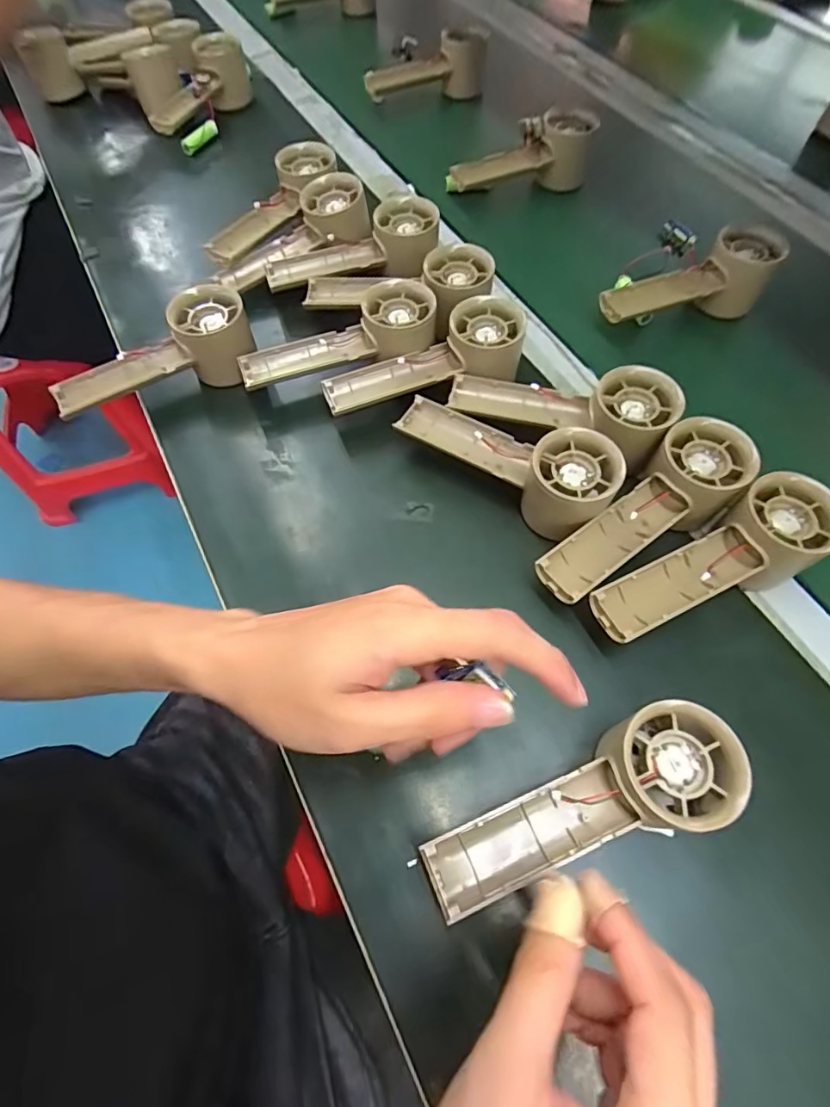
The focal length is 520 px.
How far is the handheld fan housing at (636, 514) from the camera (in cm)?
33.9
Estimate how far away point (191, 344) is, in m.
0.38
